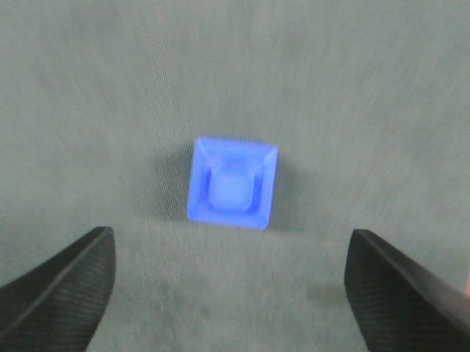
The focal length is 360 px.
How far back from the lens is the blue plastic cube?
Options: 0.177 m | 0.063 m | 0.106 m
0.177 m
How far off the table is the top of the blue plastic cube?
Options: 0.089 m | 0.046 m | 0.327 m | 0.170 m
0.089 m
